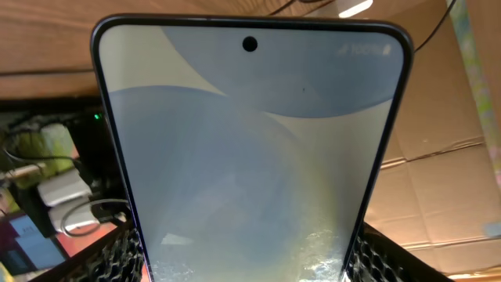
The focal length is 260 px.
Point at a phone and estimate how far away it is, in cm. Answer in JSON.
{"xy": [251, 101], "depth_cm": 6.2}
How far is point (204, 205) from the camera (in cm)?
7.8
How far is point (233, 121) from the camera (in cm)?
6.4
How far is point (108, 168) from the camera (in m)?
0.43
